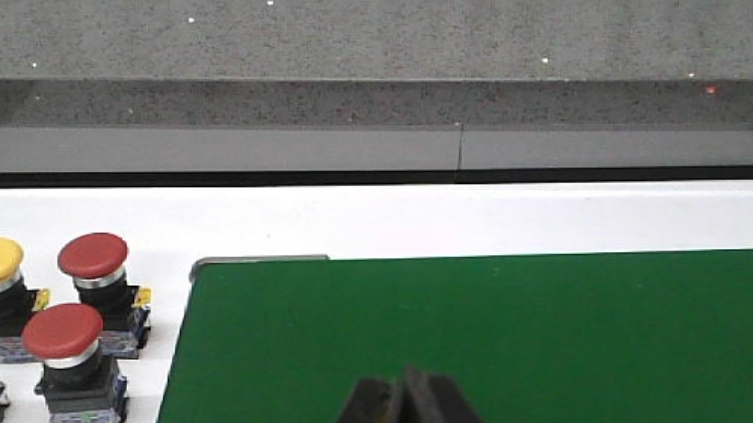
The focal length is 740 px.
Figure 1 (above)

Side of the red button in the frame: left.
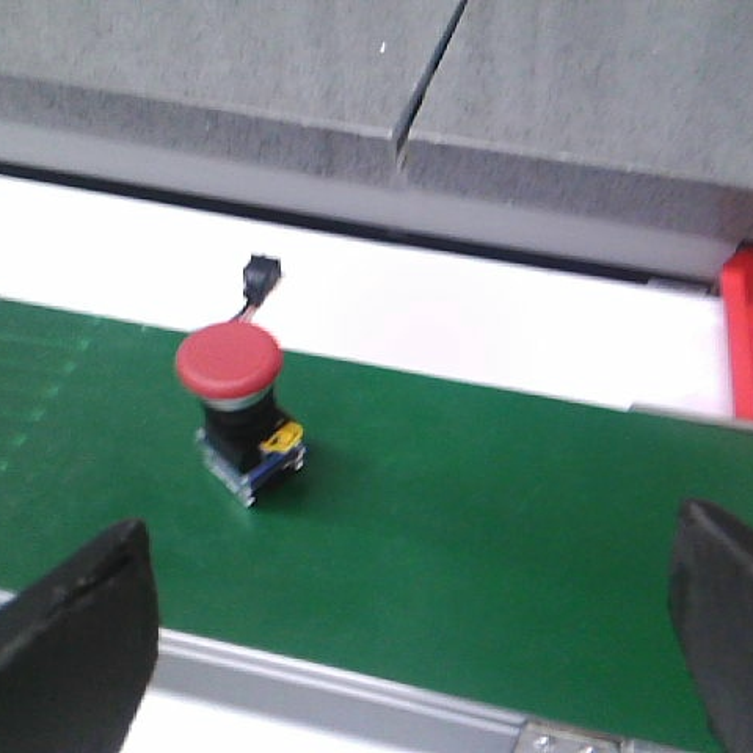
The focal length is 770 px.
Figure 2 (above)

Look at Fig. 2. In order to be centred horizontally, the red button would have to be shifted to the right.
